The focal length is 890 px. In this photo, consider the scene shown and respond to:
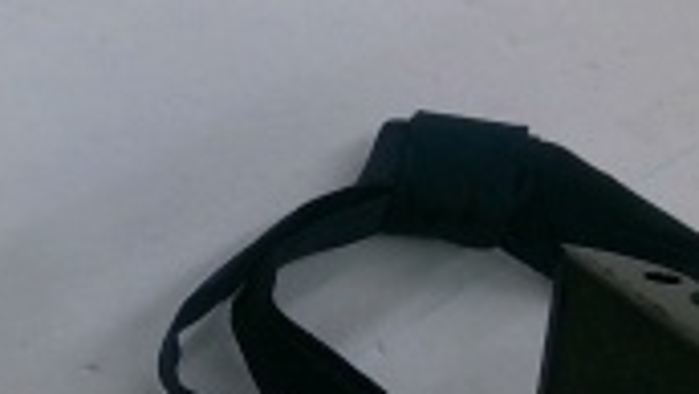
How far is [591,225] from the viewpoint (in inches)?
5.57

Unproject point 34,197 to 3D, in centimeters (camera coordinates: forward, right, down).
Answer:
(14.0, -5.2, 0.0)

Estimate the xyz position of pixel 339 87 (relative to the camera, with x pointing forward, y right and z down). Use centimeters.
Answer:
(15.8, -0.3, -1.9)

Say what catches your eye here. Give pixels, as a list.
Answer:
- bow tie [457, 172]

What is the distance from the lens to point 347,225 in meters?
0.136

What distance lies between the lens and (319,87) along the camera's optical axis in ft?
0.517

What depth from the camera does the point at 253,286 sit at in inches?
4.90

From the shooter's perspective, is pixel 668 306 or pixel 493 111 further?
pixel 493 111

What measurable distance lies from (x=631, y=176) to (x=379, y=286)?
47 millimetres

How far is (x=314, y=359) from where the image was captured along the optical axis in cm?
12.4

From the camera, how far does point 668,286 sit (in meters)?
0.094

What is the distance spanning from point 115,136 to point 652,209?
8.2 cm

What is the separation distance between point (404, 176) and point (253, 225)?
0.086ft

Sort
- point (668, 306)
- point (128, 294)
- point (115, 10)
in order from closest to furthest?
point (668, 306) → point (128, 294) → point (115, 10)

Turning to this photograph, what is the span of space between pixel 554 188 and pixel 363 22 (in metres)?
0.048

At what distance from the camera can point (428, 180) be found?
136mm

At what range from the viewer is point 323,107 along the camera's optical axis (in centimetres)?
15.6

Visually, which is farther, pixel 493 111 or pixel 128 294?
pixel 493 111
